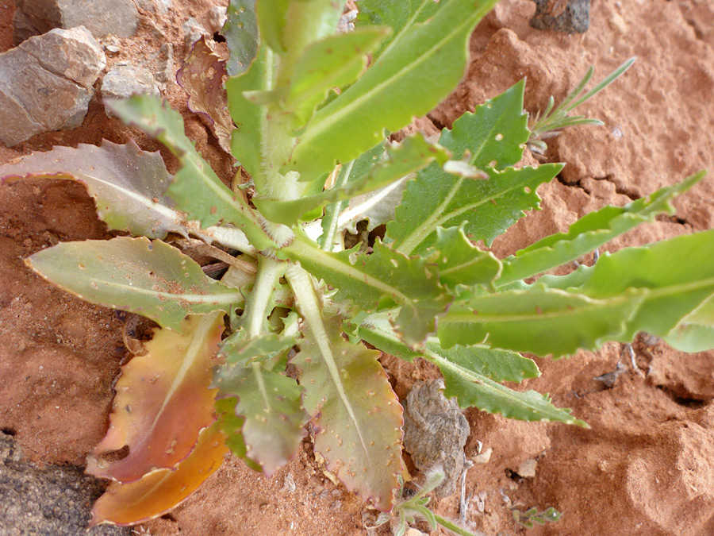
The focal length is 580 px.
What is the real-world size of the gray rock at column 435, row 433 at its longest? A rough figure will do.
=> 0.04 meters
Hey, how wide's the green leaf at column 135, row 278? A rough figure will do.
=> 0.02 meters
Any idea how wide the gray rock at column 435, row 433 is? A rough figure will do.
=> 0.02 meters
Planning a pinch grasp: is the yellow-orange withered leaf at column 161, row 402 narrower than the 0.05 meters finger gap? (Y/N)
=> Y
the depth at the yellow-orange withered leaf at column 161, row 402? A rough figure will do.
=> 0.15 meters
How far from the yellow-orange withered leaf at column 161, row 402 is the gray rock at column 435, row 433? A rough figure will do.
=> 0.09 meters
